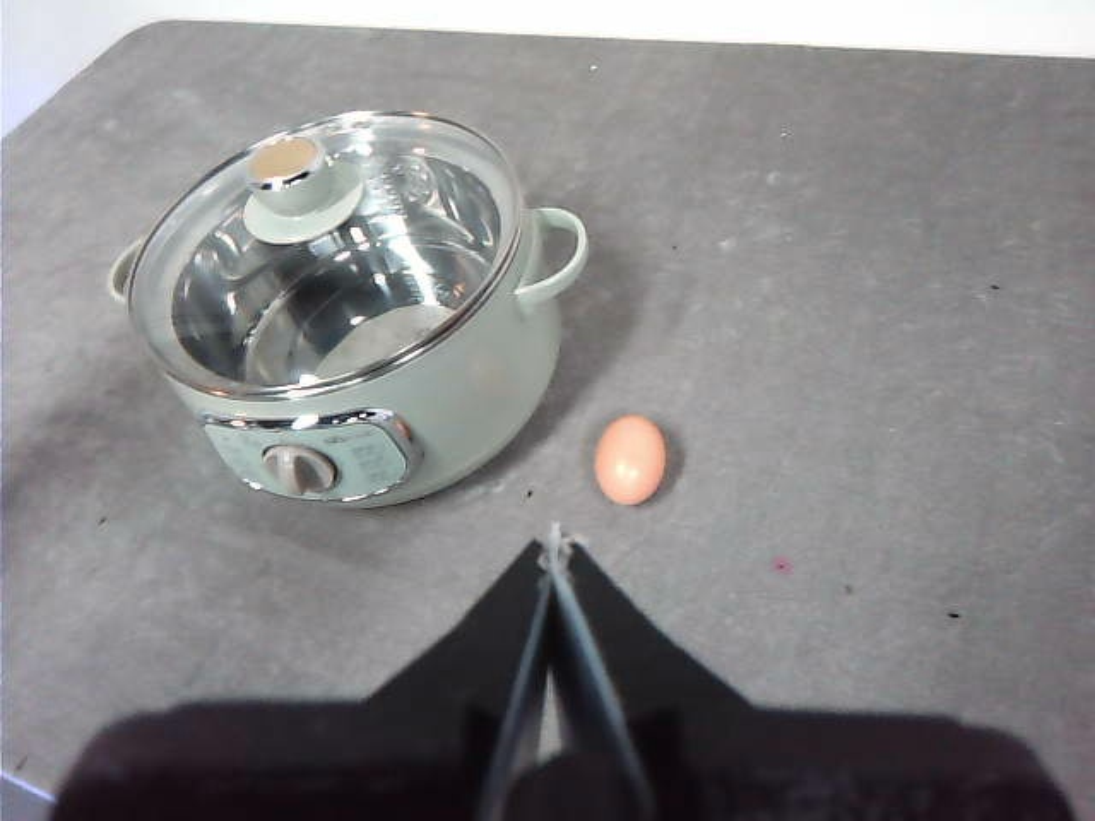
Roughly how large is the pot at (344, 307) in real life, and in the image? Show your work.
True size ≈ 21.7 cm
Edges: (197, 419), (520, 198)
Size in the image = √((520 - 197)² + (419 - 198)²) = 391 px
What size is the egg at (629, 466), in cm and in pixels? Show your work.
True size ≈ 5.5 cm
Edges: (629, 414), (629, 503)
Size in the image = 503 - 414 = 89 px
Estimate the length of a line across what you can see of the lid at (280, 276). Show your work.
True size ≈ 22.7 cm
Edges: (148, 343), (506, 164)
Size in the image = √((506 - 148)² + (343 - 164)²) = 400 px
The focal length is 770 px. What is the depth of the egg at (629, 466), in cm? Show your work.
Depth = focal length · true size / size in the image = 770 · 5.5 / 89 = 47.6 cm
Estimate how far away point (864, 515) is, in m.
0.438
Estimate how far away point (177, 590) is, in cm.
48.4
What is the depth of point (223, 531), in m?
0.505
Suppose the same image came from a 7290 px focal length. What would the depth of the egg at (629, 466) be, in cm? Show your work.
Depth = focal length · true size / size in the image = 7290 · 5.5 / 89 = 450.5 cm
